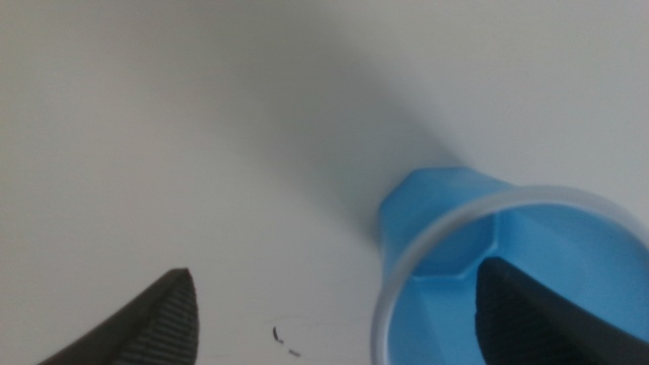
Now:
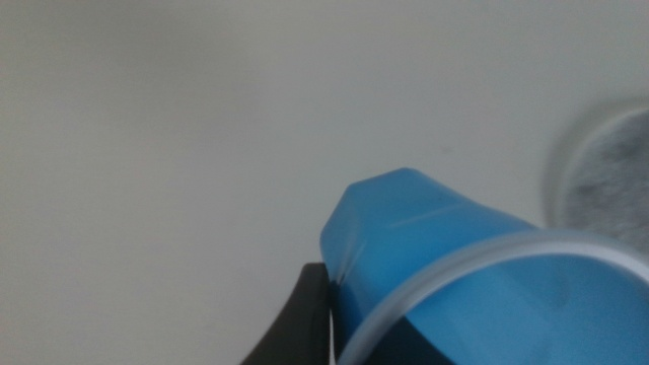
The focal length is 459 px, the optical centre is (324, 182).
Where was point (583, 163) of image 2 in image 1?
out of view
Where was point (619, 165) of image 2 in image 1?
out of view
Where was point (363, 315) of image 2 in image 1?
on the gripper
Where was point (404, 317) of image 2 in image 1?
on the gripper
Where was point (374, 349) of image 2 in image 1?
on the gripper
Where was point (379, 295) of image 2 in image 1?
on the gripper
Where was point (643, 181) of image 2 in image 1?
out of view
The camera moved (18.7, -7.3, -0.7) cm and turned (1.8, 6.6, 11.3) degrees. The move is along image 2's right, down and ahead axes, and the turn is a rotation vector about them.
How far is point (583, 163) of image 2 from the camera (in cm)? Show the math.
Same point in image 1: out of view, so can't triangulate
Estimated depth: about 23.1 cm
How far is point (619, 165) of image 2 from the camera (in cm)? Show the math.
Same point in image 1: out of view, so can't triangulate
Estimated depth: about 23.2 cm
